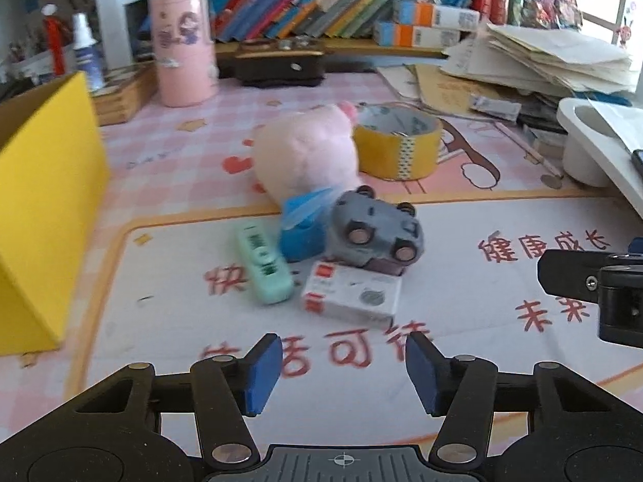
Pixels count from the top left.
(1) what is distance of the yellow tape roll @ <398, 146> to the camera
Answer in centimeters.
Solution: 31.6 centimeters
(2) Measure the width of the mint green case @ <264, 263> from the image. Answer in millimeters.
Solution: 25 millimeters
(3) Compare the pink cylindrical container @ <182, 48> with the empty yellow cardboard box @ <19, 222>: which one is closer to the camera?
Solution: The empty yellow cardboard box
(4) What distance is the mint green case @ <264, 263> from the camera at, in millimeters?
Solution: 235 millimeters
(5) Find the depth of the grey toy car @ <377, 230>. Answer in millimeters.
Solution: 223 millimeters
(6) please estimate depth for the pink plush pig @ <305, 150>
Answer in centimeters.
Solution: 24.7 centimeters
